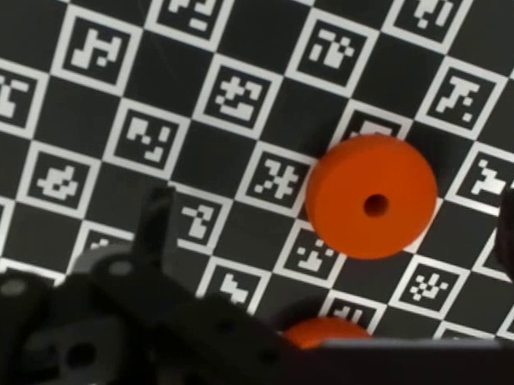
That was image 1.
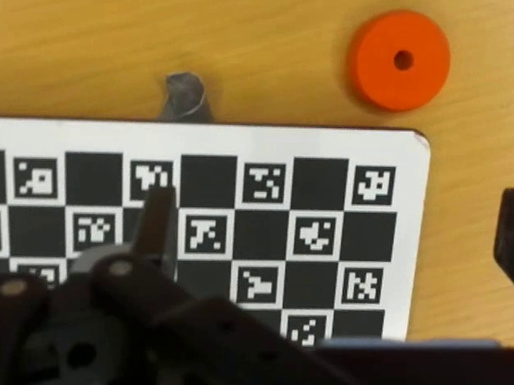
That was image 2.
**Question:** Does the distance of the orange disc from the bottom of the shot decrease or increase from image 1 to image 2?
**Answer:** Increase.

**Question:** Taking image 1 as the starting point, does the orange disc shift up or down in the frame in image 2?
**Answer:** Up.

